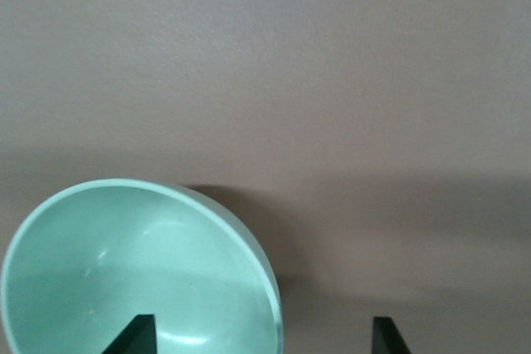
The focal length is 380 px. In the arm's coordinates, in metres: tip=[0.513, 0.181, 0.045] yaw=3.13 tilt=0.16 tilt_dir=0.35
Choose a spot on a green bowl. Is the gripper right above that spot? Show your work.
Green bowl: at (112, 250)
Going straight down, the gripper lands at: (286, 279)
Gap right in the picture: about -0.095 m
Gap up in the picture: about 0.018 m
Picture right, in the arm's axes = (cos(yaw), sin(yaw)) = (cos(3.13), sin(3.13)) = (-1.000, 0.012)
Picture up, in the arm's axes = (-sin(yaw), cos(yaw)) = (-0.012, -1.000)
Move = gap right * picture right + gap up * picture up = -0.095 * (-1.000, 0.012) + 0.018 * (-0.012, -1.000) = (0.095, -0.019) m
Goal = tip + move = (0.513, 0.181) + (0.095, -0.019) = (0.608, 0.162) m
Distance to move = sqrt(0.095^2 + (-0.019)^2) = 0.097 m
Lined up (within 0.02 m)? 0.097 >= 0.02, so no
